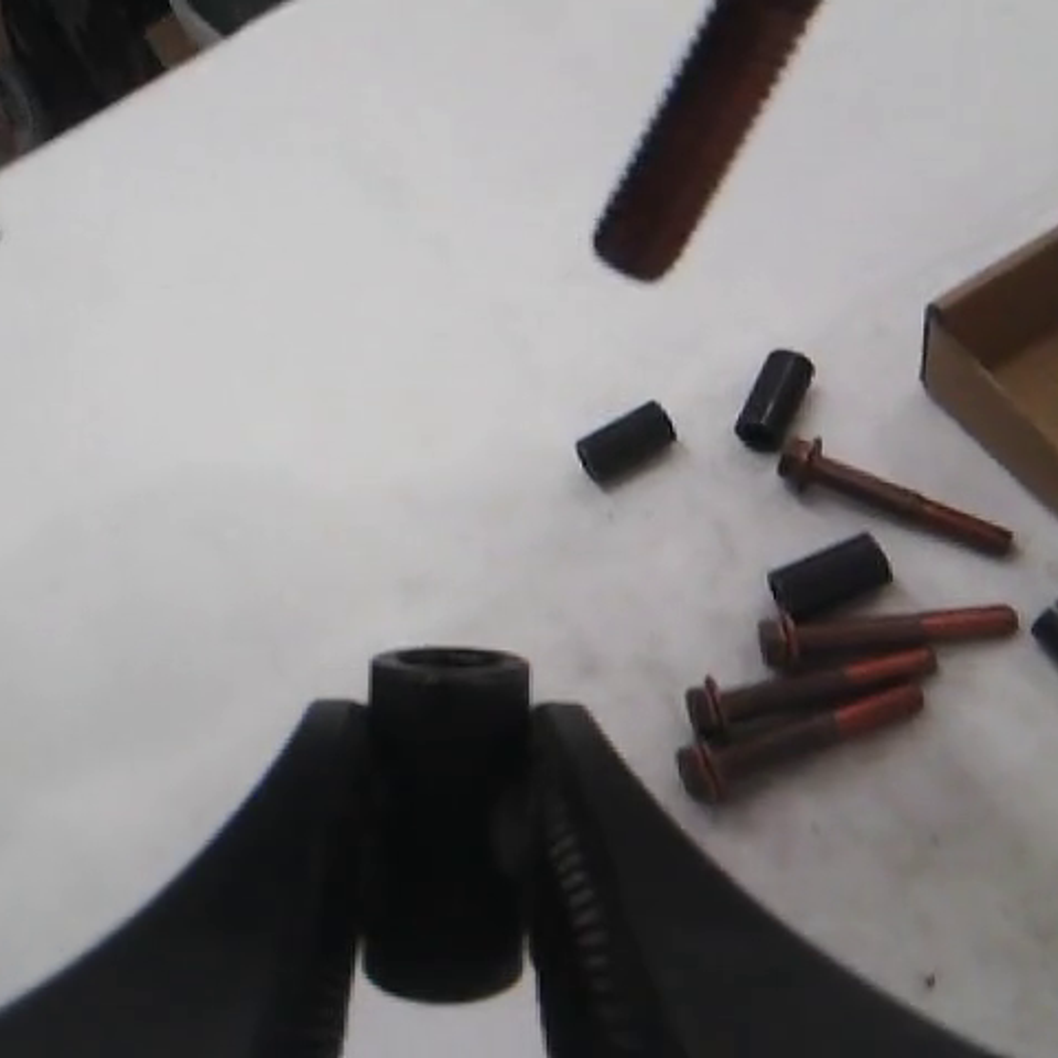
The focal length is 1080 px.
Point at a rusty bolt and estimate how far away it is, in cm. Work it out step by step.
Location: (792, 644)
Edges: (761, 642), (1014, 632)
Apparent size = √((1014 − 761)² + (642 − 632)²) = 253 px
Physical size ≈ 7.4 cm
Distance = focal length × physical size / apparent size = 1080 × 7.4 / 253 = 31.6 cm
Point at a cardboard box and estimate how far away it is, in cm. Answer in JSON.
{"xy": [1041, 351], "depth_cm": 37.6}
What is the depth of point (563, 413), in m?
0.42
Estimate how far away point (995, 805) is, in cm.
30.2
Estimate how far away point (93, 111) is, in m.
1.94
